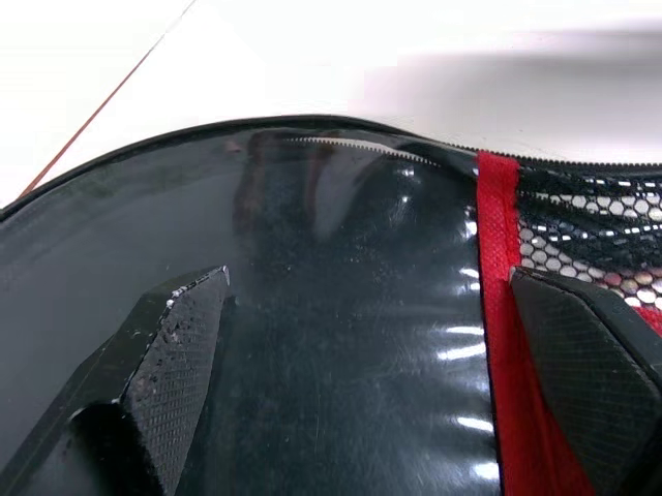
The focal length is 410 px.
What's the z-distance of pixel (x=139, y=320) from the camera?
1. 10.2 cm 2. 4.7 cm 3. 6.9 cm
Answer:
3
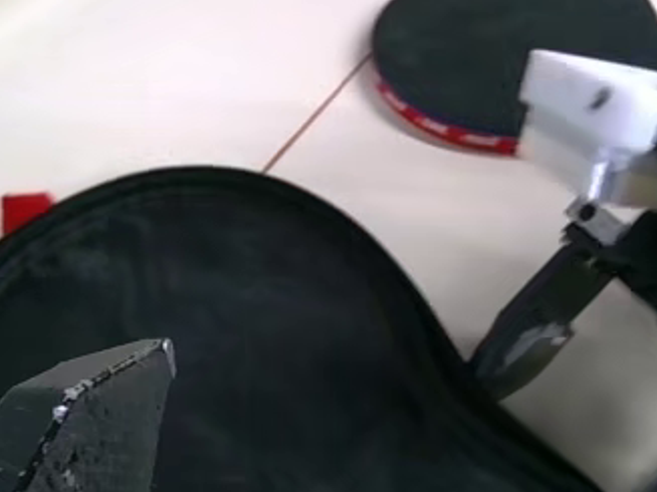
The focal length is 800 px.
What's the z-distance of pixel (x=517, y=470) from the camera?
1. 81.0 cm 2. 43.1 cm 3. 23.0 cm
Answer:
3
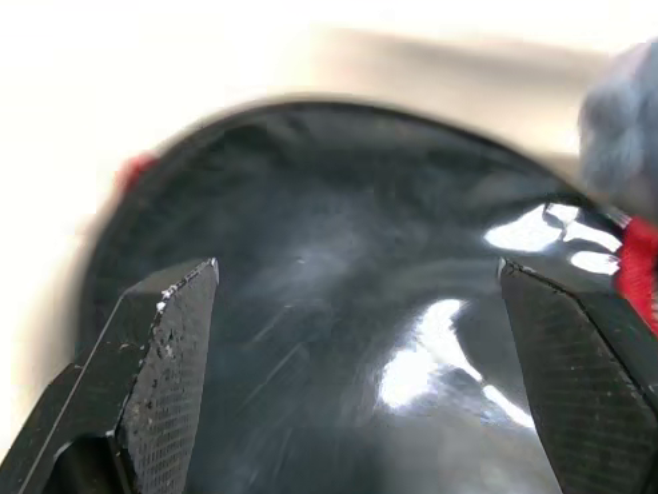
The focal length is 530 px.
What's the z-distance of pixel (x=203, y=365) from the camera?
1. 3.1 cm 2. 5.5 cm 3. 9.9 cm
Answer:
3
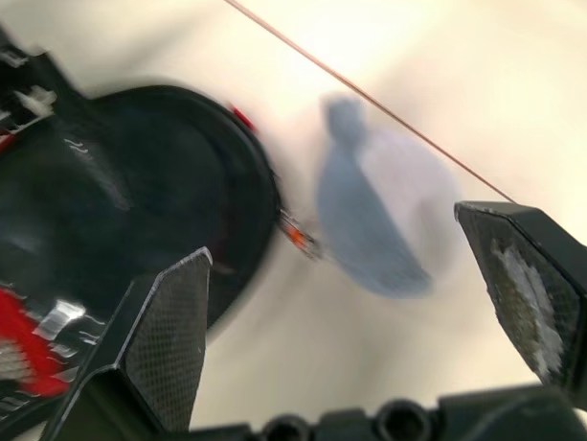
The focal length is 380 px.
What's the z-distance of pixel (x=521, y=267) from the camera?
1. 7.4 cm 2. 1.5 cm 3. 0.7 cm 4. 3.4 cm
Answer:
1
